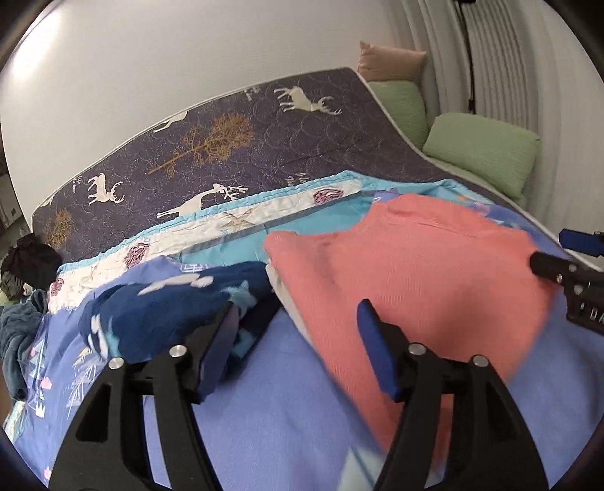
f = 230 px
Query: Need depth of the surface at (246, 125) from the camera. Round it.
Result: roughly 81 cm
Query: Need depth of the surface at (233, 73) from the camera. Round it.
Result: roughly 82 cm
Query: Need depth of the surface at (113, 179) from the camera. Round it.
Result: roughly 75 cm
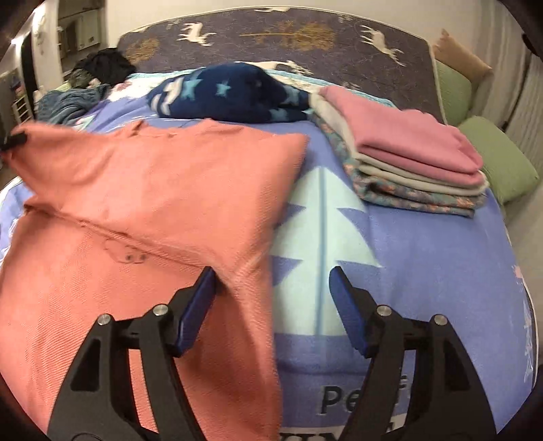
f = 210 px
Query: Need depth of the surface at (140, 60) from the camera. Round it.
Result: roughly 76 cm
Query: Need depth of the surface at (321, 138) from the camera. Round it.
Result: roughly 25 cm
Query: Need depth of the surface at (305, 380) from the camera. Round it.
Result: roughly 9 cm
